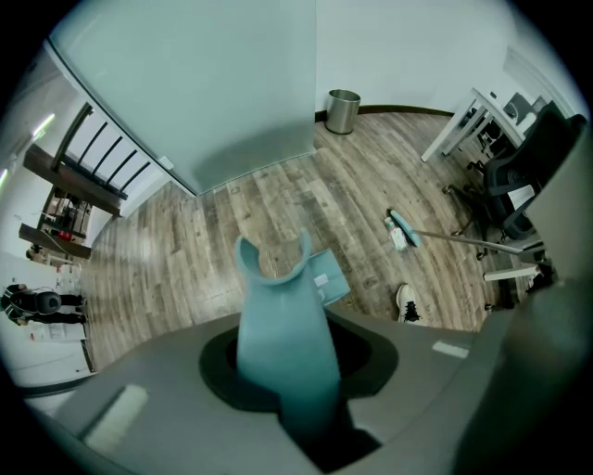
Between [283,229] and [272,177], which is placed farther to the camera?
[272,177]

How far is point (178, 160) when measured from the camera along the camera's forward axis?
56.0 cm

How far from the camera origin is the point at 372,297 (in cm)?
63.2

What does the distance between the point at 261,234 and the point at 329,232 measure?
36.8 centimetres

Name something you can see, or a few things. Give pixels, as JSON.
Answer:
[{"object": "teal dustpan handle", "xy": [283, 325]}]

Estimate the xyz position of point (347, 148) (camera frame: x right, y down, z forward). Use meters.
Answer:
(0.383, -0.655, 0.890)

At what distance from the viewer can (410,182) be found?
0.795 meters

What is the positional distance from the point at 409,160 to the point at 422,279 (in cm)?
91.4

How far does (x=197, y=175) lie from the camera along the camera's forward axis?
0.714 meters

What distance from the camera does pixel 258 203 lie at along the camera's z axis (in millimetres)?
806

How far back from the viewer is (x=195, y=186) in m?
0.775

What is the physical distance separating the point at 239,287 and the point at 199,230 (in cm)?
45.1

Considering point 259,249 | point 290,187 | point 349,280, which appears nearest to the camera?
point 349,280

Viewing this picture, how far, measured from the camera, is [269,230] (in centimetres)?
75.7

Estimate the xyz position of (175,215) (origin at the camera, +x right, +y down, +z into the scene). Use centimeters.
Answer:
(-88.3, -16.2, 83.1)

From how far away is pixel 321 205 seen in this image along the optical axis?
2.553 ft

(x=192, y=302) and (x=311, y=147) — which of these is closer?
(x=192, y=302)

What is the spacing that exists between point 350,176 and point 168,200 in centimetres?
139.2
